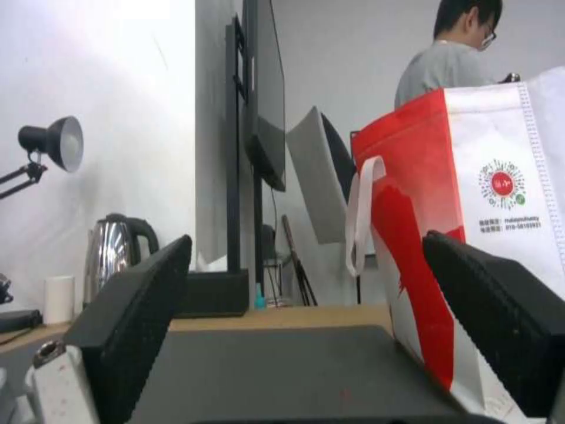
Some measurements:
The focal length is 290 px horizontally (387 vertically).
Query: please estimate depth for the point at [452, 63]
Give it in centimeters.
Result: 96.8 cm
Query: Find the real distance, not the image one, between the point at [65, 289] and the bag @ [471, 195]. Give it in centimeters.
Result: 99.4 cm
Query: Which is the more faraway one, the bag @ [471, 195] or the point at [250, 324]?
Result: the point at [250, 324]
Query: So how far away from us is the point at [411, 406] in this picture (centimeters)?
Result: 36.1 cm
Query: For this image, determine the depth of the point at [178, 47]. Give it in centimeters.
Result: 97.9 cm
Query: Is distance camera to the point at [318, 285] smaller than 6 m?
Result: yes
